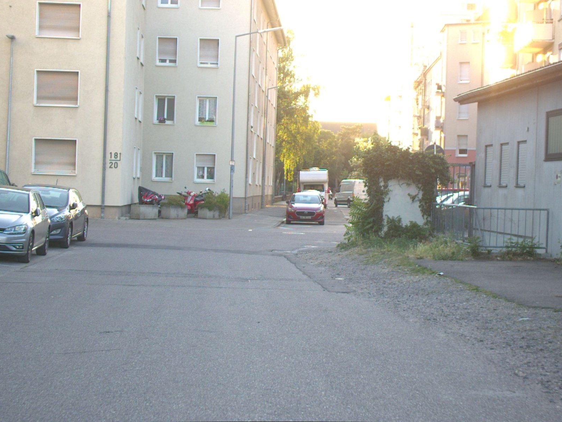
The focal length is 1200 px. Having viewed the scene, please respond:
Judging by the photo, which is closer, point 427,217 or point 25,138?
point 427,217

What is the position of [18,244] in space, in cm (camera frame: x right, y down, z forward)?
(-510, 65, 2336)

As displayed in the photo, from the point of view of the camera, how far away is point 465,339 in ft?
41.9

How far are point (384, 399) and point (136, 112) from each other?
41612 mm

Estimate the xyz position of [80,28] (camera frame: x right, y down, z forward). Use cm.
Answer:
(-818, -740, 4898)

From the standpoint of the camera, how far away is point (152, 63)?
57.7 meters

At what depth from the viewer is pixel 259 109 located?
217 ft

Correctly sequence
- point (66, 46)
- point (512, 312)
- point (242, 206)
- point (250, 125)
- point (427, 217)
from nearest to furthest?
1. point (512, 312)
2. point (427, 217)
3. point (66, 46)
4. point (242, 206)
5. point (250, 125)

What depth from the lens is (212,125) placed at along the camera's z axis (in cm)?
6544

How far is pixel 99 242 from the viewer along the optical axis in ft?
103

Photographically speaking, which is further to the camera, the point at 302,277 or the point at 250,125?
the point at 250,125

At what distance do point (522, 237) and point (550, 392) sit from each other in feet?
61.4

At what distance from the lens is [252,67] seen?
214 ft

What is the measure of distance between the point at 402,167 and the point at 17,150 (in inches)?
884

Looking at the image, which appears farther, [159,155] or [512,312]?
[159,155]

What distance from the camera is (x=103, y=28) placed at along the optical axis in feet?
160

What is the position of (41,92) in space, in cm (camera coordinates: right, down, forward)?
(-972, -477, 4870)

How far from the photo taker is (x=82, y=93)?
49.0 metres

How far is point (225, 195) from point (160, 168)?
39.3 ft

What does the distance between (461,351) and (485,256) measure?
506 inches

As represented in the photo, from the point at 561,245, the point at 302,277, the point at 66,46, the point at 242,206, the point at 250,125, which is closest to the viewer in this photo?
the point at 302,277

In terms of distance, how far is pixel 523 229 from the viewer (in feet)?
90.4

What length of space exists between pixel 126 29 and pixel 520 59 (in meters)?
32.0
